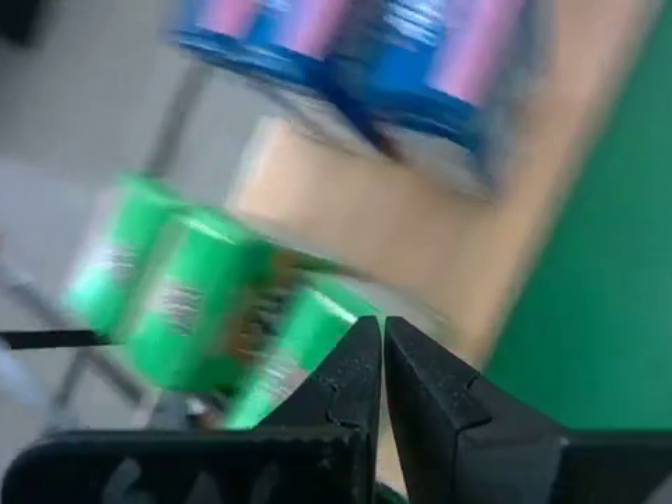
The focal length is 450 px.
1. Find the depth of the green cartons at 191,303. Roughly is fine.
The camera is 0.18 m from the green cartons at 191,303.
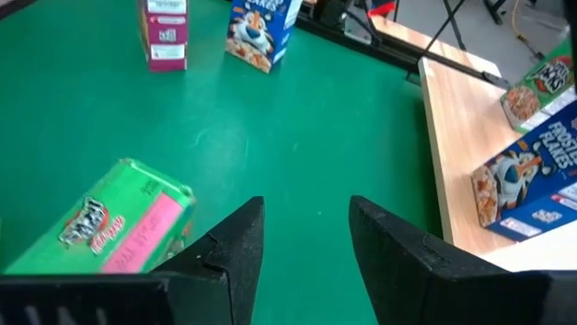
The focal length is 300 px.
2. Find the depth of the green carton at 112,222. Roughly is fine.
The camera is 0.12 m from the green carton at 112,222.
